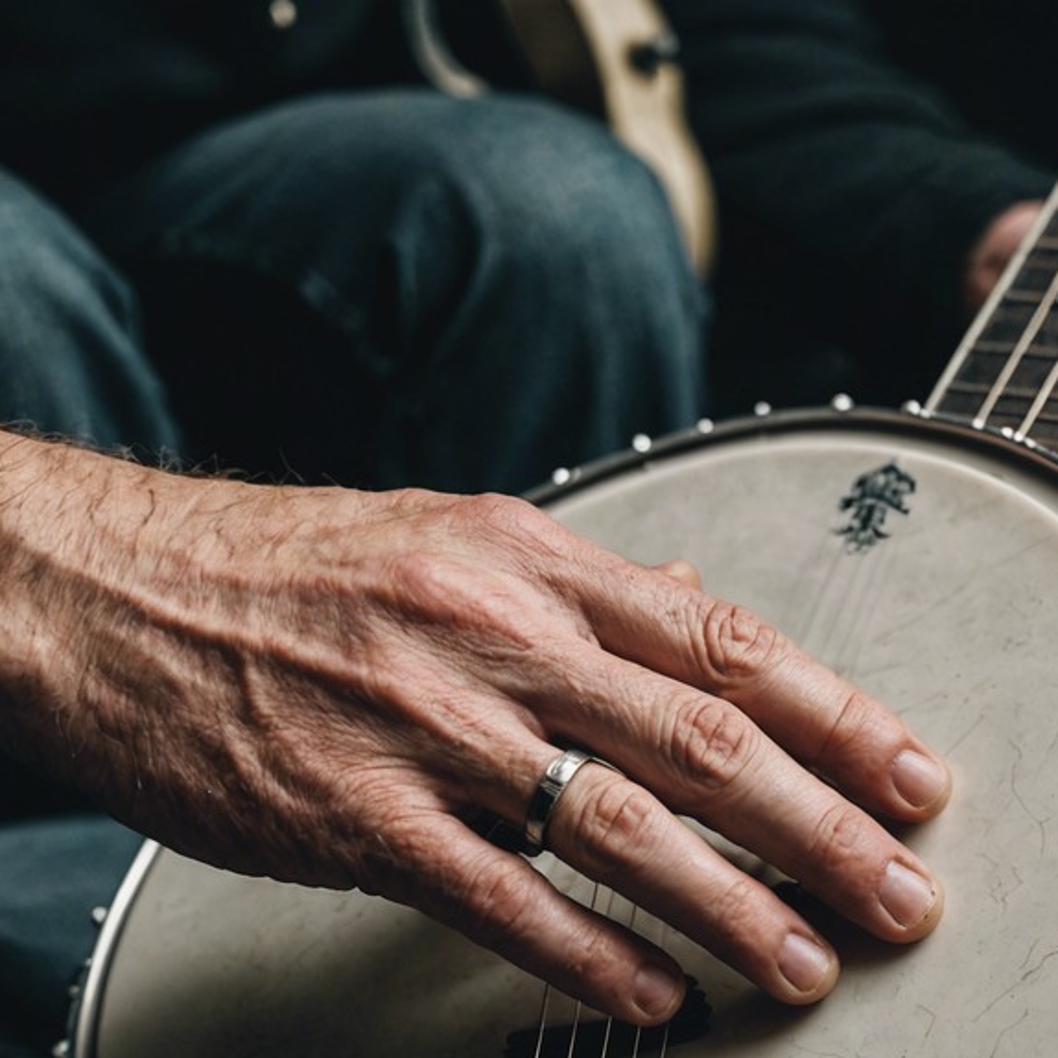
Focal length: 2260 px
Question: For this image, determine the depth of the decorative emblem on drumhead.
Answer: 606 millimetres

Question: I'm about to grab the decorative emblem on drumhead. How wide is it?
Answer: 16 millimetres

